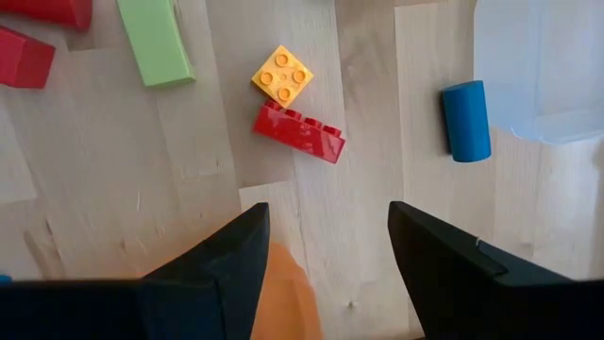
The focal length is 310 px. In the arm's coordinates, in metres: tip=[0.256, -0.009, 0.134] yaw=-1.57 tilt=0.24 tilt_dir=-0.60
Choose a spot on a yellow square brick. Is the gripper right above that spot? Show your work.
Yellow square brick: pixel (284, 74)
Going straight down, the gripper lands at: (290, 165)
Offset right in the image ≈ -0.007 m
Offset up in the image ≈ 0.067 m
Image right, in the arm's axes = (cos(yaw), sin(yaw)) = (cos(-1.57), sin(-1.57)) = (0.001, -1.000)
Image up, in the arm's axes = (-sin(yaw), cos(yaw)) = (1.000, 0.001)
Move = offset right × image right + offset up × image up = -0.007 × (0.001, -1.000) + 0.067 × (1.000, 0.001) = (0.067, 0.007) m
New position = tip + move = (0.256, -0.009) + (0.067, 0.007) = (0.323, -0.002) m
Distance to move = √(0.067² + 0.007²) = 0.067 m
Lined up (within 0.02 m)? 0.067 ≥ 0.02, so no
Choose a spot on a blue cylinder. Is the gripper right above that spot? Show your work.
Blue cylinder: pixel (467, 120)
Going straight down, the gripper lands at: (290, 165)
Offset right in the image ≈ 0.138 m
Offset up in the image ≈ 0.037 m
Image right, in the arm's axes = (cos(yaw), sin(yaw)) = (cos(-1.57), sin(-1.57)) = (0.001, -1.000)
Image up, in the arm's axes = (-sin(yaw), cos(yaw)) = (1.000, 0.001)
Move = offset right × image right + offset up × image up = 0.138 × (0.001, -1.000) + 0.037 × (1.000, 0.001) = (0.037, -0.138) m
New position = tip + move = (0.256, -0.009) + (0.037, -0.138) = (0.293, -0.147) m
Distance to move = √(0.037² + (-0.138)²) = 0.143 m
Lined up (within 0.02 m)? 0.143 ≥ 0.02, so no
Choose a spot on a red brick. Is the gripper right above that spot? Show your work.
Red brick: pixel (300, 133)
Going straight down, the gripper lands at: (290, 165)
Offset right in the image ≈ 0.003 m
Offset up in the image ≈ 0.026 m
Image right, in the arm's axes = (cos(yaw), sin(yaw)) = (cos(-1.57), sin(-1.57)) = (0.001, -1.000)
Image up, in the arm's axes = (-sin(yaw), cos(yaw)) = (1.000, 0.001)
Move = offset right × image right + offset up × image up = 0.003 × (0.001, -1.000) + 0.026 × (1.000, 0.001) = (0.026, -0.003) m
New position = tip + move = (0.256, -0.009) + (0.026, -0.003) = (0.282, -0.012) m
Distance to move = √(0.026² + (-0.003)²) = 0.026 m
Lined up (within 0.02 m)? 0.026 ≥ 0.02, so no
